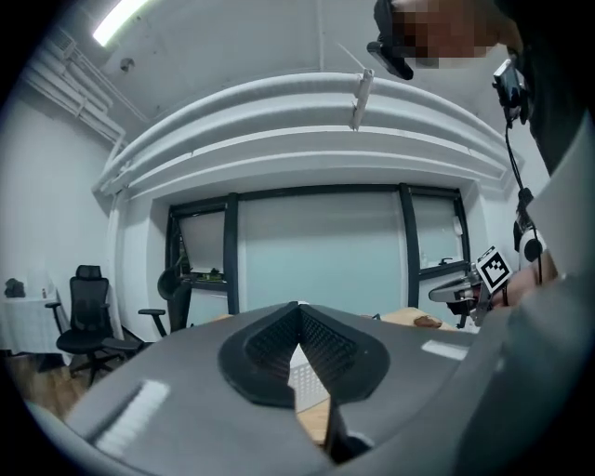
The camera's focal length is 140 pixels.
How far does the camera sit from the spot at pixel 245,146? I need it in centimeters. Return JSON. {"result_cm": 99.7}
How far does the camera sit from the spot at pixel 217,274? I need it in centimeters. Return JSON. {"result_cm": 153.4}
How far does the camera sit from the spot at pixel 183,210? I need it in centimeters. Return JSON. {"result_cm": 139.2}
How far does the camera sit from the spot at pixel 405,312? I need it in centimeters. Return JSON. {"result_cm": 73.6}
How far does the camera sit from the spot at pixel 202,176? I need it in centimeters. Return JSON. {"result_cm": 110.2}
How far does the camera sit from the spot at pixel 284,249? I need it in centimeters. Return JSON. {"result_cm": 130.4}
